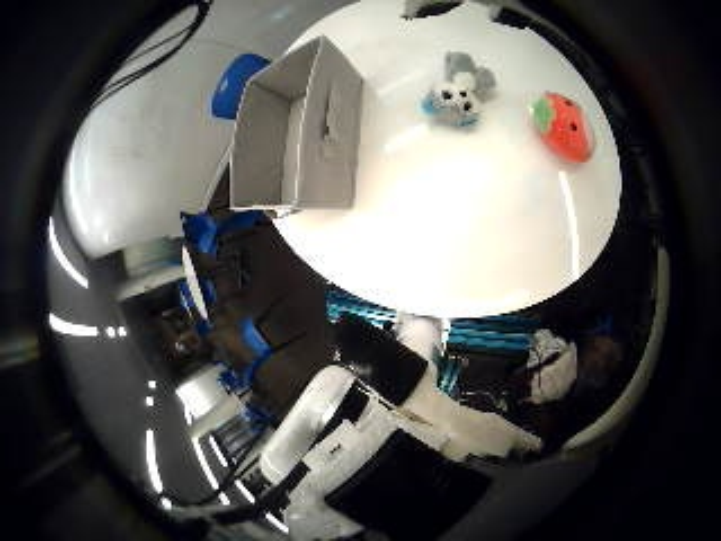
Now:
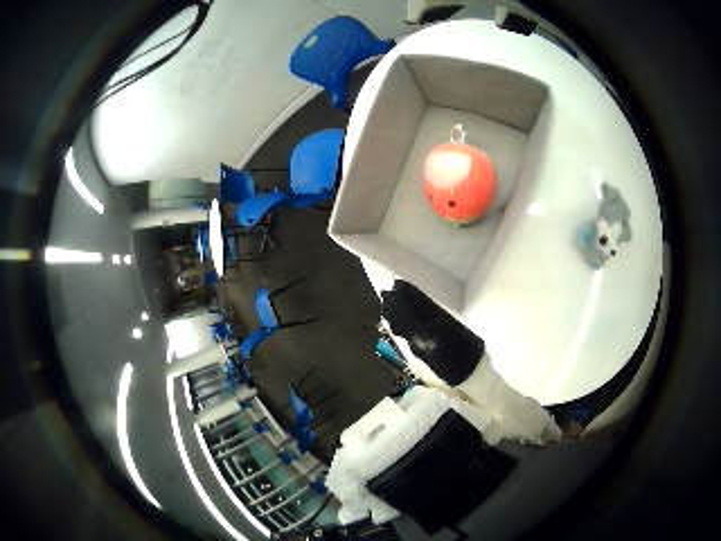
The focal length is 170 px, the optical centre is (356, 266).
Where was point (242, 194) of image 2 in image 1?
[202, 230]
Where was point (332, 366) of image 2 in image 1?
hidden
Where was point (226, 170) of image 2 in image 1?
[186, 216]
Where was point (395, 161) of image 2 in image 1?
[273, 147]
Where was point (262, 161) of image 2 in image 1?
[219, 202]
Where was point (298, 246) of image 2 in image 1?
[269, 270]
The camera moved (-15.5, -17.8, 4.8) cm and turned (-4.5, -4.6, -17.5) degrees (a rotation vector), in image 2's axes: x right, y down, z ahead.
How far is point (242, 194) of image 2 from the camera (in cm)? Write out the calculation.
Match in image 1: (202, 230)
Lens distortion: too large to triangulate
Depth ≈ 140.8 cm
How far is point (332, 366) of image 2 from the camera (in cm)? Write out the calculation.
Match in image 1: hidden, so can't triangulate
Depth ≈ 199.0 cm
